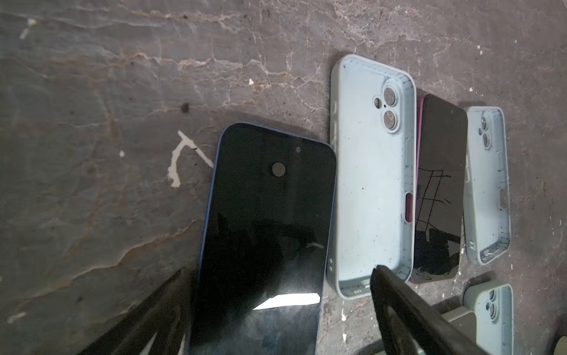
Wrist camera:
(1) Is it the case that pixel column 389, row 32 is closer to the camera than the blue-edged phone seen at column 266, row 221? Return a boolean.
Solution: False
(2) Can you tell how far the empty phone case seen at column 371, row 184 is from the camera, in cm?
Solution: 15 centimeters.
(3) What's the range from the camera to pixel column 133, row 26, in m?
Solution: 0.09 meters.
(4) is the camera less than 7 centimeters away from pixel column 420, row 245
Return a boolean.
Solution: False
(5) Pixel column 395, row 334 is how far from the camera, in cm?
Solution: 8 centimeters.
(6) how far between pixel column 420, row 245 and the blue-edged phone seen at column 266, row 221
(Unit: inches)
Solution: 5 inches.
